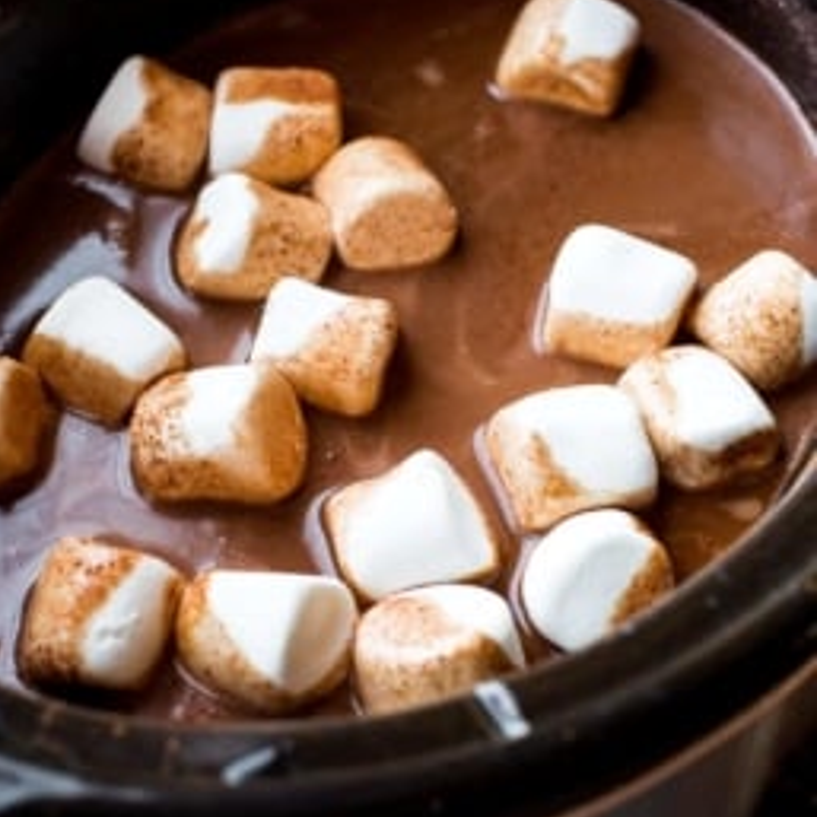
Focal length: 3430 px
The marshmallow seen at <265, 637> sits 581 mm from the camera.
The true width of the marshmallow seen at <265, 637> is 30 mm.
